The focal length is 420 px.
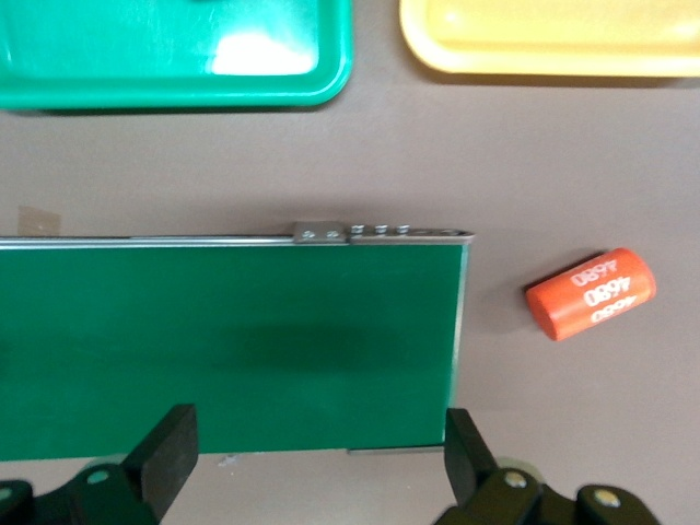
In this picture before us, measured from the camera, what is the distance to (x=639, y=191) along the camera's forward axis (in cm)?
33.9

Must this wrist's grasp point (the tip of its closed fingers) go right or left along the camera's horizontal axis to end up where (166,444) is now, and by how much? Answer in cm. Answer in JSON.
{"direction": "left", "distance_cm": 4.5}

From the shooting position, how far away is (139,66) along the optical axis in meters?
0.288

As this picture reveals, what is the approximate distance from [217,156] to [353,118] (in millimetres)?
104

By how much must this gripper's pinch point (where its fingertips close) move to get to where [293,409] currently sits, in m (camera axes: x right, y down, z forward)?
(-0.030, 0.040, 0.126)

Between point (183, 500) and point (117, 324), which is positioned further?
point (183, 500)

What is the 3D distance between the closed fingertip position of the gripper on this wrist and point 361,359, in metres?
0.122

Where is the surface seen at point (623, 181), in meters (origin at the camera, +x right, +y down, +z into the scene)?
(0.217, -0.067, 0.335)

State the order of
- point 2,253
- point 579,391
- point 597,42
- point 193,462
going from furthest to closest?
1. point 579,391
2. point 597,42
3. point 2,253
4. point 193,462

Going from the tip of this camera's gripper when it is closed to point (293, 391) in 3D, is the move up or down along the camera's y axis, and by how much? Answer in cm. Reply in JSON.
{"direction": "down", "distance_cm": 2.6}

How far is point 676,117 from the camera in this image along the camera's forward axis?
1.061 ft

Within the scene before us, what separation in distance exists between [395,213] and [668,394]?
0.317 meters

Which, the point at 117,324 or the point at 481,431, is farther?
the point at 481,431

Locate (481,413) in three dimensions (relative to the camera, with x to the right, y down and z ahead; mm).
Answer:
(118, 138, 388)

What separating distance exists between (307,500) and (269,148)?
0.325 meters

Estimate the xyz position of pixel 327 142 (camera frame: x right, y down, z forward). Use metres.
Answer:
(-0.019, -0.090, 0.312)

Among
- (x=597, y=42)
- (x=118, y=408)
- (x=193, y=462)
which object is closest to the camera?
(x=193, y=462)

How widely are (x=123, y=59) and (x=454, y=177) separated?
0.249m

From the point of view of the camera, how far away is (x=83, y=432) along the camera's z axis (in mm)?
280

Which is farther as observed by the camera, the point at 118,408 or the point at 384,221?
the point at 384,221

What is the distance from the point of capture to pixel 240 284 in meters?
0.264

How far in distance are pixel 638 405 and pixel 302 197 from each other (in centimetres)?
36.6

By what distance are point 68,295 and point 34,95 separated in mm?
132

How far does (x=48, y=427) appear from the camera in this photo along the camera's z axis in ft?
0.911

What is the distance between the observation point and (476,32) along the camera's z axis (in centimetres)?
29.5

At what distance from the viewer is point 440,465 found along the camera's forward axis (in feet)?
1.314

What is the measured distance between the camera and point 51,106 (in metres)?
0.273
